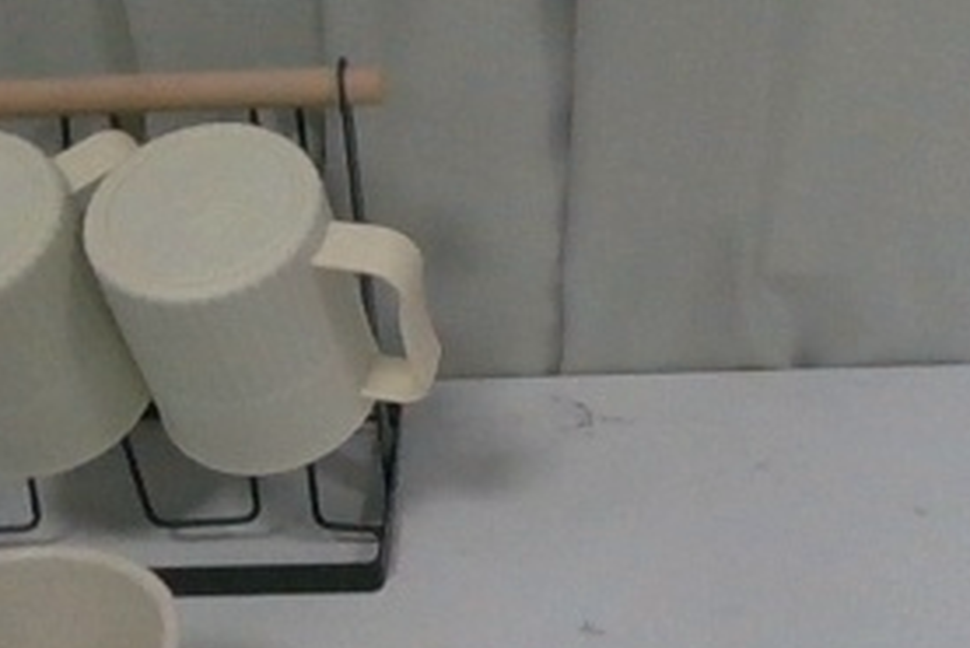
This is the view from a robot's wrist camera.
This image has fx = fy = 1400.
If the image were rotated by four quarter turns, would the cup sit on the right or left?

left

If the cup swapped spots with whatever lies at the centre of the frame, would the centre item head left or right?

left

